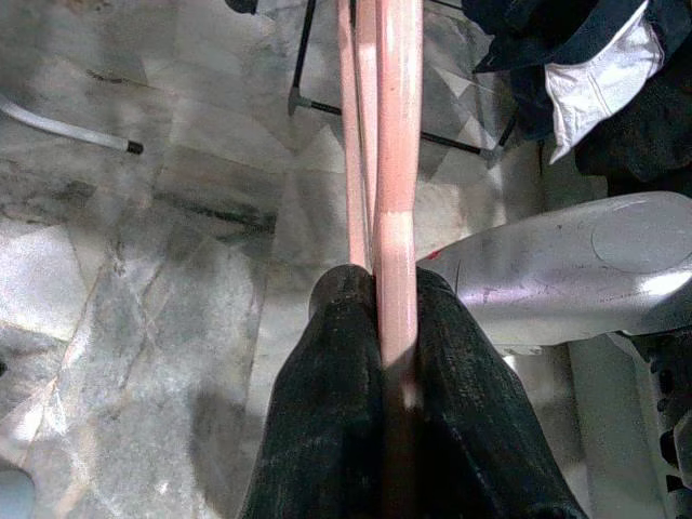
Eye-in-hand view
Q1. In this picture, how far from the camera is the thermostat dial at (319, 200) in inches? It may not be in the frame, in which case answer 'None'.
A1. None

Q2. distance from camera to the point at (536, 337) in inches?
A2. 12.5 in

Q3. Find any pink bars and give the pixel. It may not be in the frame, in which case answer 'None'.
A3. (395, 162)

